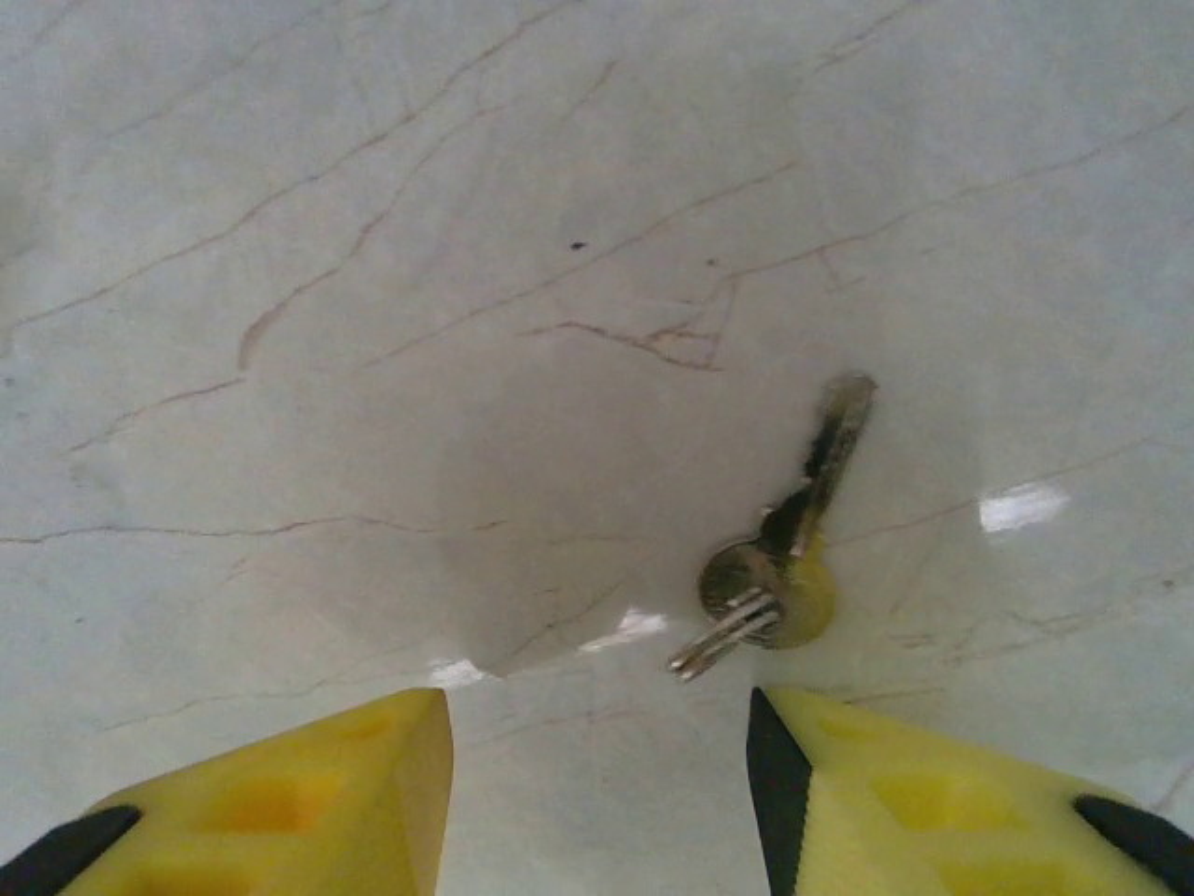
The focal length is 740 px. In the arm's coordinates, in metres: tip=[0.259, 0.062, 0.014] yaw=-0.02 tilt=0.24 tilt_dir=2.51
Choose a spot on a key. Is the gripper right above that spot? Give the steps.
Key: at (765, 588)
Going straight down, the gripper lands at: (607, 699)
Error right in the picture: about 0.020 m
Error up in the picture: about 0.019 m
Picture right, in the arm's axes = (cos(yaw), sin(yaw)) = (cos(-0.02), sin(-0.02)) = (1.000, -0.020)
Picture up, in the arm's axes = (-sin(yaw), cos(yaw)) = (0.020, 1.000)
Move = error right * picture right + error up * picture up = 0.020 * (1.000, -0.020) + 0.019 * (0.020, 1.000) = (0.020, 0.019) m
Target = tip + move = (0.259, 0.062) + (0.020, 0.019) = (0.279, 0.081) m
Distance to move = sqrt(0.020^2 + 0.019^2) = 0.028 m
Lined up (within 0.02 m)? 0.028 >= 0.02, so no
